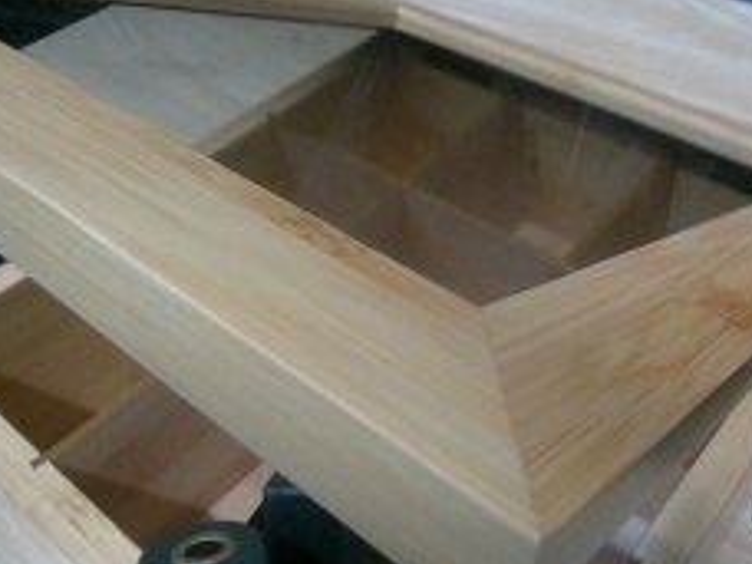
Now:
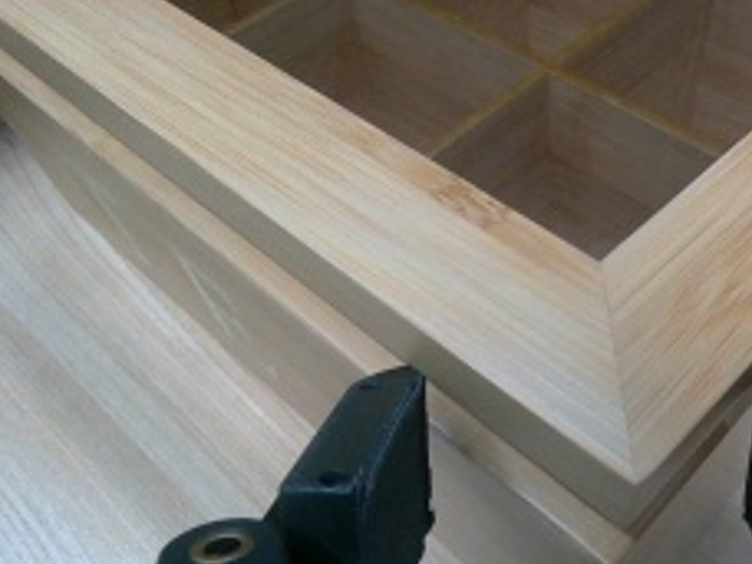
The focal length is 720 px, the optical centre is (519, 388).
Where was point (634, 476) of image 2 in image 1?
moved
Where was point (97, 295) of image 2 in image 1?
[34, 560]
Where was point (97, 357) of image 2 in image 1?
out of view
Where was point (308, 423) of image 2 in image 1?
out of view
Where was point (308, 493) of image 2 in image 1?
on the gripper
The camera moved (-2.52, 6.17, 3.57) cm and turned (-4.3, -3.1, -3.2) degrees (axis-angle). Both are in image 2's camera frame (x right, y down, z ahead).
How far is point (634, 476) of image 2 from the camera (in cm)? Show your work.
Same point in image 1: it moved, so can't triangulate
Estimated depth ≈ 8.0 cm
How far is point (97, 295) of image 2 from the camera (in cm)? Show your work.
Same point in image 1: (34, 560)
Lens distortion: small
Corrected for the turn = (34, 560) rotated by (4.3, 3.1, 3.2) degrees = (88, 474)
Shift in y = 474 - 295 = 179 px
Pixels from centre = 474 - 388 = 86 px
Depth = (focal length · move down - pixels from centre · move ahead) / shift = (720 · 6.17 - 86 · 3.57) / 179 = (4442.4 - 307.02) / 179 = 4135.38 / 179 = 23.1 cm
